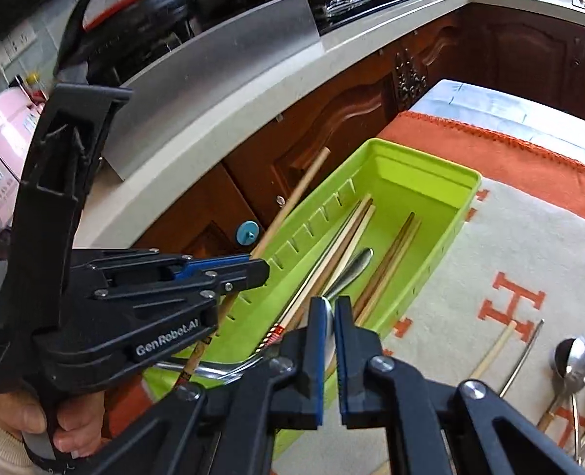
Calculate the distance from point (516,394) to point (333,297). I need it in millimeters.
approx. 160 millimeters

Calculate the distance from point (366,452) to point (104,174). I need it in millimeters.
approx. 440 millimeters

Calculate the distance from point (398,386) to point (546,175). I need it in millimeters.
approx. 298 millimeters

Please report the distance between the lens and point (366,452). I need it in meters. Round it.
approx. 0.16 meters

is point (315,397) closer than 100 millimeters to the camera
yep

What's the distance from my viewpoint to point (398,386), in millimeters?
approx. 67 millimeters

